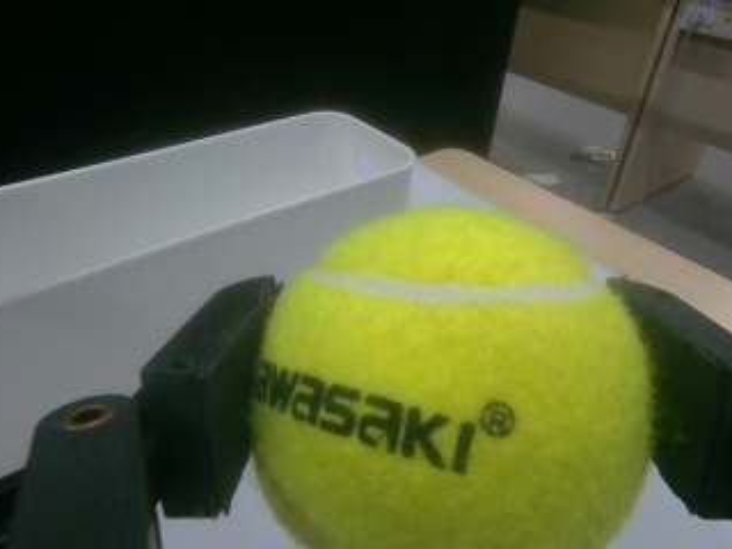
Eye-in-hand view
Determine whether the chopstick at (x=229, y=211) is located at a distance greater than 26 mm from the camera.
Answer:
No chopstick in view
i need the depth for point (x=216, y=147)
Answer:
303 mm
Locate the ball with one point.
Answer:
(x=449, y=378)
